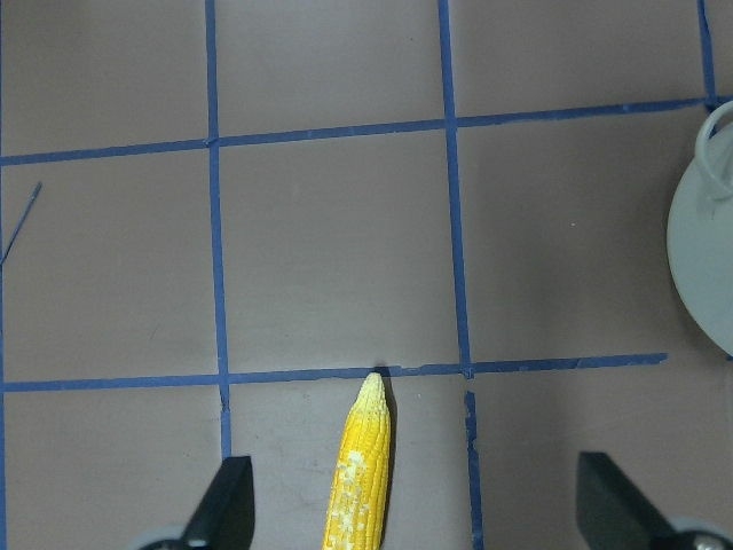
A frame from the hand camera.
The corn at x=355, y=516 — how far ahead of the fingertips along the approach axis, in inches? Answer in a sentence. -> The remaining forward travel before the fingers are even with the corn at x=355, y=516 is 11.4 inches.
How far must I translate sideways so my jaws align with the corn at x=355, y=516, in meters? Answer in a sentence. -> Lining my fingers up with the corn at x=355, y=516 takes a sideways move of 0.025 meters left.
